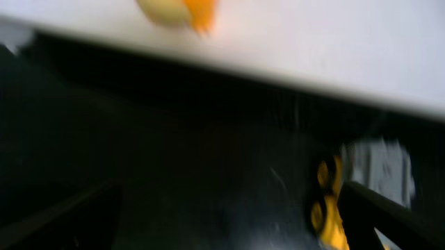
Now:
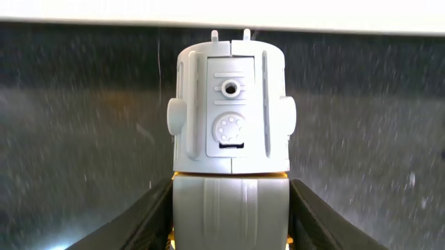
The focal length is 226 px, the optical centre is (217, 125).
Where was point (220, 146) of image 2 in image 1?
out of view
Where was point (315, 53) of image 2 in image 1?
out of view
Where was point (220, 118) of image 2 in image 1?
out of view
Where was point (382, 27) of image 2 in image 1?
out of view
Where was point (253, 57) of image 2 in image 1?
out of view
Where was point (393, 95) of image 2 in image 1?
out of view
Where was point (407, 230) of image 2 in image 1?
out of view
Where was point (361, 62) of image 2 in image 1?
out of view
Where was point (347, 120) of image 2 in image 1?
out of view
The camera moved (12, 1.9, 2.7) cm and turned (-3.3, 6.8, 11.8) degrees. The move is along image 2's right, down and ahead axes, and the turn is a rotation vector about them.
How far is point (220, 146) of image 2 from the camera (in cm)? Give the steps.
In image 1: out of view, so can't triangulate
Depth by eye ≈ 8.0 cm
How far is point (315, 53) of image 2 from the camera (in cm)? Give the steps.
In image 1: out of view, so can't triangulate
Depth by eye ≈ 25.9 cm
